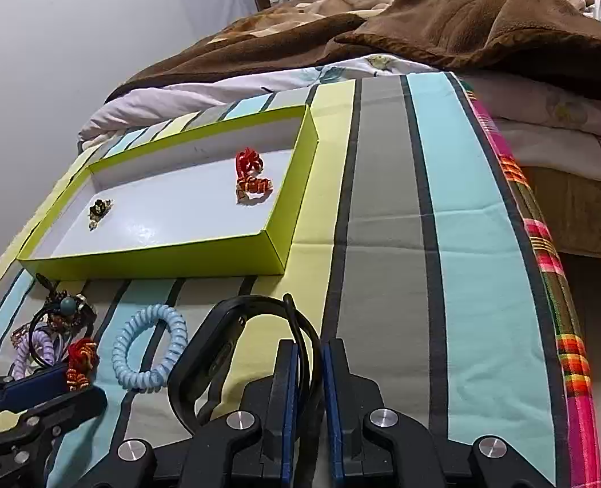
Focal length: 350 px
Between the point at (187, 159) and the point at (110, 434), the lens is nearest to the point at (110, 434).
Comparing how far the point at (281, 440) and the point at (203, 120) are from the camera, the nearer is the point at (281, 440).
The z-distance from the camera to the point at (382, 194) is 22 centimeters.
